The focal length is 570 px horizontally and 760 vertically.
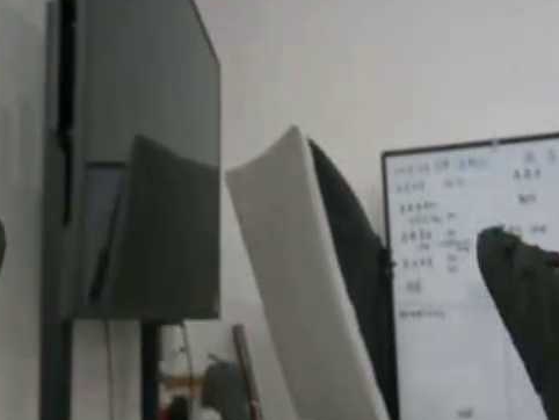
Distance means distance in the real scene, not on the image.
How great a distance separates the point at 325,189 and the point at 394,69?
137.7cm

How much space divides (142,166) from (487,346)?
7.168 feet

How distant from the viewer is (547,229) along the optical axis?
107.63 inches

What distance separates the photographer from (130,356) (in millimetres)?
1333

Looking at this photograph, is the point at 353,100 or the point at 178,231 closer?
the point at 178,231

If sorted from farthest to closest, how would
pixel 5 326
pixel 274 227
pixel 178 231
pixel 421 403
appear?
1. pixel 421 403
2. pixel 274 227
3. pixel 178 231
4. pixel 5 326

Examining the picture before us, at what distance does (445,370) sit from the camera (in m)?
2.70

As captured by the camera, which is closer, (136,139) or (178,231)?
(136,139)

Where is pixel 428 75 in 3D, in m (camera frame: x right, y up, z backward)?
(0.704, 0.485, -2.889)

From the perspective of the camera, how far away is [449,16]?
2.96 m

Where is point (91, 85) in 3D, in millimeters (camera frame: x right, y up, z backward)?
(-248, 123, -713)

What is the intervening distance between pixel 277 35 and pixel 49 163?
206.8 centimetres

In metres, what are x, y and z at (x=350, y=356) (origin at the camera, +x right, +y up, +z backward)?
(0.194, -0.313, -1.627)

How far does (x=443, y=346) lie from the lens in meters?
2.72

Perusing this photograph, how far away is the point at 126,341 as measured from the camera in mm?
1311

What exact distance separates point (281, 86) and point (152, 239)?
1887 millimetres

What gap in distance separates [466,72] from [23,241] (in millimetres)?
2473

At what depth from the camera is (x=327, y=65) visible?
2781 mm

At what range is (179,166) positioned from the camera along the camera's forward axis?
1.15 m

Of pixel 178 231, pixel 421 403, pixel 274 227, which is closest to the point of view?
pixel 178 231

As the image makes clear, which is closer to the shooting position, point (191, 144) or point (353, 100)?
point (191, 144)

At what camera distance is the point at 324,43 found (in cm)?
279.0

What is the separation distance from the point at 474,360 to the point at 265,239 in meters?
1.35
